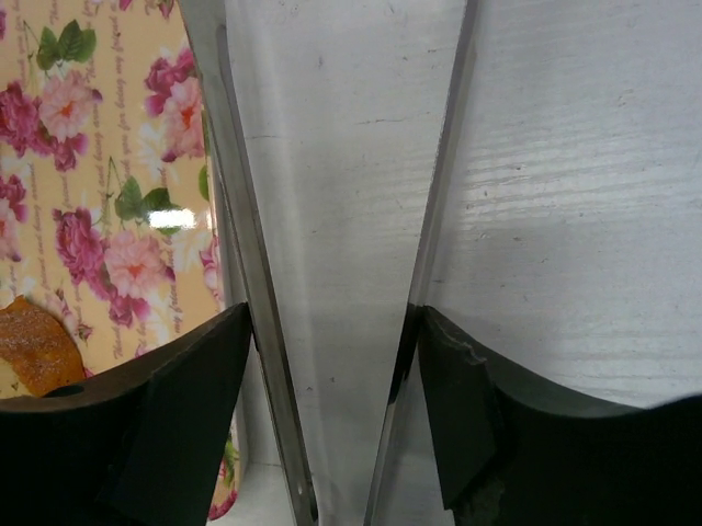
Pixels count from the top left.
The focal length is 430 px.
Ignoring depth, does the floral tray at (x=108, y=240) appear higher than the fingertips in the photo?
Yes.
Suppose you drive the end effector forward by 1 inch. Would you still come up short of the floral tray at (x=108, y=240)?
Yes.
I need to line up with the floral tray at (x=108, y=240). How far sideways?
Something like 10 centimeters to the left.
